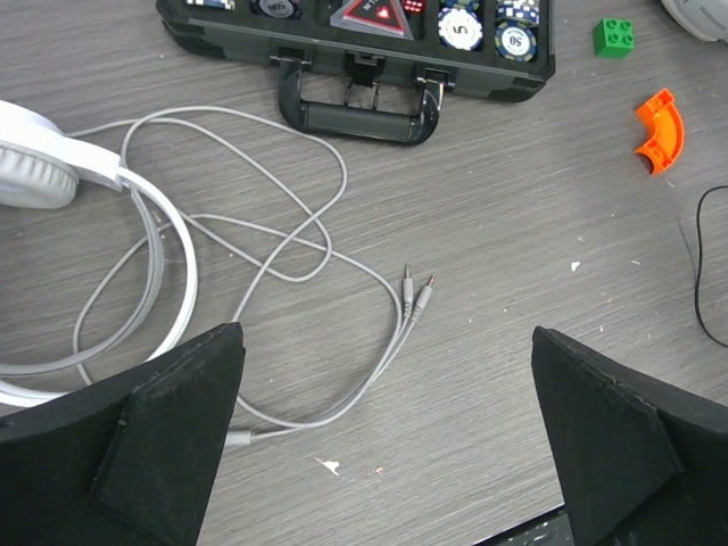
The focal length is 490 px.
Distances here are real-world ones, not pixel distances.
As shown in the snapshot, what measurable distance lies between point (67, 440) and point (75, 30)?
473 millimetres

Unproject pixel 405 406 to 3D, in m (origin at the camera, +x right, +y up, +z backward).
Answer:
(0.035, -0.111, -0.408)

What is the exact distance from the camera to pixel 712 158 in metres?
0.488

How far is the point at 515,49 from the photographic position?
42.8 cm

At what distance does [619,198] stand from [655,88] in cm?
13.6

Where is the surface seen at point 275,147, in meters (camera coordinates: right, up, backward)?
(-0.076, 0.109, -0.434)

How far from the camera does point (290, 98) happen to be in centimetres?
41.3

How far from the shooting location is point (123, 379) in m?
0.100

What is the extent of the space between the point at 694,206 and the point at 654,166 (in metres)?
0.061

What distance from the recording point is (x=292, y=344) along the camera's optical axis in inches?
15.97

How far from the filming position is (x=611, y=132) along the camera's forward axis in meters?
0.479

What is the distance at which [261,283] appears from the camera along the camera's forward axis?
1.349 ft

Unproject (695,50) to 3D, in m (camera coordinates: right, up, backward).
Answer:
(0.362, 0.243, -0.510)

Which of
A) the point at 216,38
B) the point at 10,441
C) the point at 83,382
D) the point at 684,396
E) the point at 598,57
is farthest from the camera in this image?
the point at 598,57

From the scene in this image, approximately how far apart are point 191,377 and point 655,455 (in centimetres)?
9.3

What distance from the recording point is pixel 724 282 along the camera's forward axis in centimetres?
46.5

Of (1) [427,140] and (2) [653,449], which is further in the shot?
(1) [427,140]

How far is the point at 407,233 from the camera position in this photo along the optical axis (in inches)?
17.11

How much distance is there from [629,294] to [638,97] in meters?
0.209

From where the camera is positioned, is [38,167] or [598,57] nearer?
[38,167]

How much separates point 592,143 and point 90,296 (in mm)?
470

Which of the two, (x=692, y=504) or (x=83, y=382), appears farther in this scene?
(x=83, y=382)

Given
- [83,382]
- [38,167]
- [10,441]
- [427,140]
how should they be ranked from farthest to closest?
1. [427,140]
2. [83,382]
3. [38,167]
4. [10,441]
